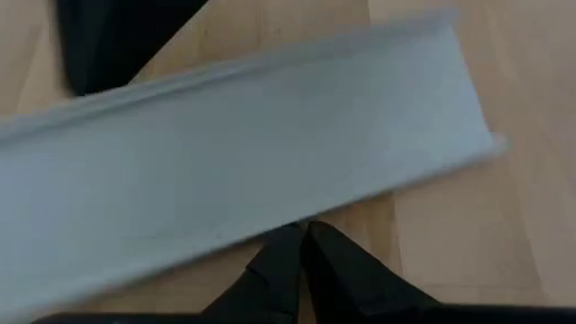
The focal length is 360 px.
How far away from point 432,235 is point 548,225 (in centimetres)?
3.7

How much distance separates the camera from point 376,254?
0.11 meters

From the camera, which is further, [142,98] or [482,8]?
[482,8]

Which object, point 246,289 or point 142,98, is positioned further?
point 142,98

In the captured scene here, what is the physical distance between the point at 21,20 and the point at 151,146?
71 millimetres

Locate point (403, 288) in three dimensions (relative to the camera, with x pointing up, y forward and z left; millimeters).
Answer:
(-23, 65, -21)

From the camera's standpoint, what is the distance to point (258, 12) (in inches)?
5.73

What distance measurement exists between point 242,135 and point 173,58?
0.04 metres

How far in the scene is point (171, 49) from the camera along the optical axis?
0.448ft

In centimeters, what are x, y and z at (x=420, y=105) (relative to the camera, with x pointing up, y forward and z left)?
(2.0, 13.6, -4.8)

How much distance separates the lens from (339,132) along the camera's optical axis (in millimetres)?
129

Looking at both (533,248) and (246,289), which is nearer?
(246,289)

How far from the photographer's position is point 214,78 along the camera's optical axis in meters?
0.13

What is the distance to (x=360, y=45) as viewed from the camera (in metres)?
0.14

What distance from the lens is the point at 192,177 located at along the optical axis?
11.9 centimetres

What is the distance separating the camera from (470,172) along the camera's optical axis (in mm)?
126

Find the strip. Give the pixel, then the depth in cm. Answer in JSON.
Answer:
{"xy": [186, 161], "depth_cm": 12.0}

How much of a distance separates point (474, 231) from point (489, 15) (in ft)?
0.30
